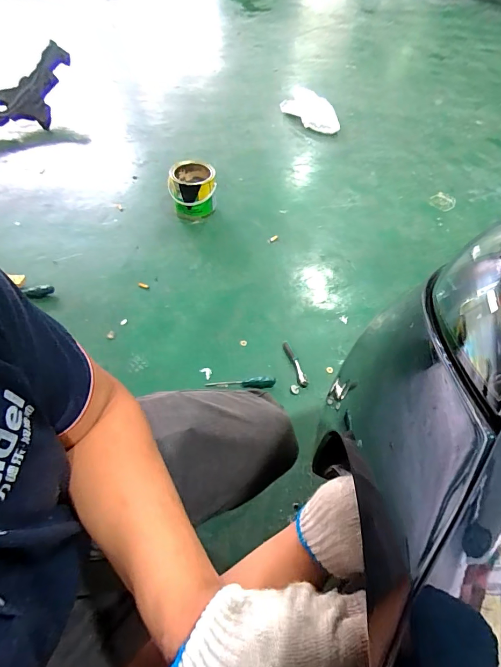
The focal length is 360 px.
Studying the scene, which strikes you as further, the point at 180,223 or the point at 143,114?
the point at 143,114

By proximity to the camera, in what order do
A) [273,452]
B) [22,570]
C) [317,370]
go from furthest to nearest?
[317,370] → [273,452] → [22,570]

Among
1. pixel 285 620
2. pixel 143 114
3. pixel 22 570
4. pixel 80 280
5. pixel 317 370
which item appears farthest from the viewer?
pixel 143 114

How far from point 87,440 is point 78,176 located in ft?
4.97

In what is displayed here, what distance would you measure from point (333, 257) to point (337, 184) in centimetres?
45.4

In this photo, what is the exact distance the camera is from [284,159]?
1.61 metres

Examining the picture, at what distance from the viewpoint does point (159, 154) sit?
163.8 cm

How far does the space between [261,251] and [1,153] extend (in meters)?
1.25

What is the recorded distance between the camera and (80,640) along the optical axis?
1.331 feet

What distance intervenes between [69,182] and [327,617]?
5.612ft

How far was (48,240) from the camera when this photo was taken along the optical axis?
50.98 inches

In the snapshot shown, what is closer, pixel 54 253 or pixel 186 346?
pixel 186 346

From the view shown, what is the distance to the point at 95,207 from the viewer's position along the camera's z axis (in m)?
1.38

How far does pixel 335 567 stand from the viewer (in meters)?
0.29

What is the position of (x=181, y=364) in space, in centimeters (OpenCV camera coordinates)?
(-18.7, 8.2, 100.3)

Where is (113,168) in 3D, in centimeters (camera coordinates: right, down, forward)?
(-58.6, -71.2, 154.3)

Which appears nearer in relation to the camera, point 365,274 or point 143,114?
point 365,274

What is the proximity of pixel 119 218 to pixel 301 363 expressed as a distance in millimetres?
878

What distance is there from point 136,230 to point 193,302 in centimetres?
40.9

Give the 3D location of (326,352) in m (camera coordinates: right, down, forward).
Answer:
(0.222, 0.052, 1.041)

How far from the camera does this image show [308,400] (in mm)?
950

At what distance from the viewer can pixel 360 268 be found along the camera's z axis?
1232mm

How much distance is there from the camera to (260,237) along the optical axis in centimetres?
131.6
